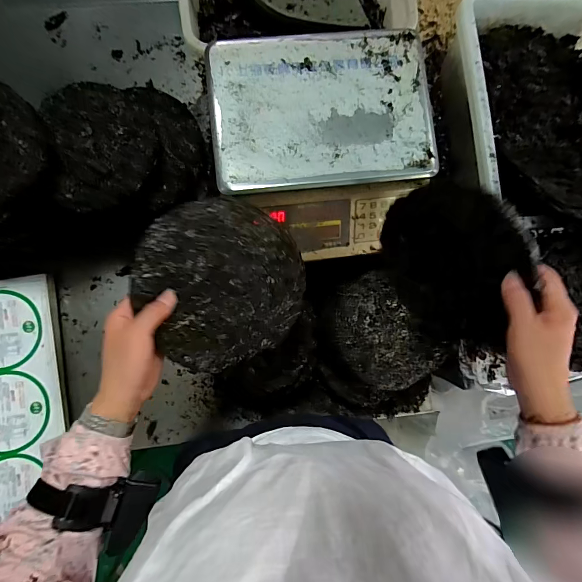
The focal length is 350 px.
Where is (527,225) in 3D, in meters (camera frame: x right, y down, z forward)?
(0.337, -0.093, 0.498)

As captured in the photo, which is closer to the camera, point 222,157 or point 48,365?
point 222,157

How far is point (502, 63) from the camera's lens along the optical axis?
0.55 m

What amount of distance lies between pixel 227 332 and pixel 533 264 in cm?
33.8

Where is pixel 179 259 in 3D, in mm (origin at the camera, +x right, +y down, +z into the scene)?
(-127, -36, 399)

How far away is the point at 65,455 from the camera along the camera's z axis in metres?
0.32

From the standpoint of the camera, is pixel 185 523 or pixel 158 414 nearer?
pixel 185 523

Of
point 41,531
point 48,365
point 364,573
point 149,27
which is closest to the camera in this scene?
point 364,573

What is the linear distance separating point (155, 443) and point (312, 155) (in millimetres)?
640

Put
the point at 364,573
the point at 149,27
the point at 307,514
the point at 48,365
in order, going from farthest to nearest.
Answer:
the point at 149,27, the point at 48,365, the point at 307,514, the point at 364,573

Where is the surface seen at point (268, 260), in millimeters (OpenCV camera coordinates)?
(-28, -38, 436)

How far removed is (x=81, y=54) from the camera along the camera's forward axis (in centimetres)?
80.4

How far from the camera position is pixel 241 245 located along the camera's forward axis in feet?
1.39

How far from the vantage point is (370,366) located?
1.916ft

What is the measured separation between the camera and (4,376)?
678 millimetres

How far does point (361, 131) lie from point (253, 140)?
0.519 feet

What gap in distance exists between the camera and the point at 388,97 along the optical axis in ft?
1.71

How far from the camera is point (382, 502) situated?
9.37 inches

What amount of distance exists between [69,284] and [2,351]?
0.17 meters

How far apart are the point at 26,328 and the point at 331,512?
2.324 feet

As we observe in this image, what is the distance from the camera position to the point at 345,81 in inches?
20.39

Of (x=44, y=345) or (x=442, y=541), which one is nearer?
(x=442, y=541)

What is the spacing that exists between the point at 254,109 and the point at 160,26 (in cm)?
51.8
